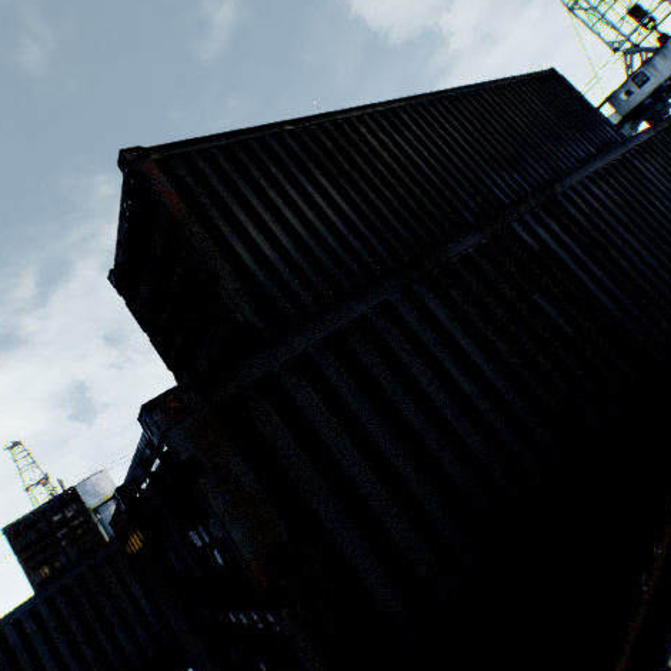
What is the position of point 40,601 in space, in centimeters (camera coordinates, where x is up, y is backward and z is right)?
(-517, -873, -579)

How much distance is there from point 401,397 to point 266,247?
2728 millimetres

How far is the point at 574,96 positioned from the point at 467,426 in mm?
12270

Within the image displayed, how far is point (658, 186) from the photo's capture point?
7190 mm

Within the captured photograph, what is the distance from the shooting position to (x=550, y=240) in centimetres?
503

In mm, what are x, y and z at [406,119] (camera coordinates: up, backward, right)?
(3759, -7838, 1186)

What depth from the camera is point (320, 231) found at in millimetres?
5631

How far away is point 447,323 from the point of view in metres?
3.70

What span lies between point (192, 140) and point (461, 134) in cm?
528

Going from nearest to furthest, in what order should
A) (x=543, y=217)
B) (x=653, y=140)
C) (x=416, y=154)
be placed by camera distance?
(x=543, y=217)
(x=416, y=154)
(x=653, y=140)

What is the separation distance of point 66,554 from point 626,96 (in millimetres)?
41497

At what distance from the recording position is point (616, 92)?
3273 cm

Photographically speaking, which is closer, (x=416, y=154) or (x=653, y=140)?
(x=416, y=154)

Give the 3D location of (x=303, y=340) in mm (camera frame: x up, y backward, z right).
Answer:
(-24, -2989, -224)

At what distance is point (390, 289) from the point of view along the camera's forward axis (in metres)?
3.58

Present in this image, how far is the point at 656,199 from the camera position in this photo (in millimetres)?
6942

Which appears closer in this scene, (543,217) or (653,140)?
(543,217)

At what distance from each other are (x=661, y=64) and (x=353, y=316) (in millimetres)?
38594

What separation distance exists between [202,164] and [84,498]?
55750 mm

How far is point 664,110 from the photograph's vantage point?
131 feet

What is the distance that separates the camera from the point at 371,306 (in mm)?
3404

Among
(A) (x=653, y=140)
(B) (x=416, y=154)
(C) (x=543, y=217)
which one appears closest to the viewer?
(C) (x=543, y=217)
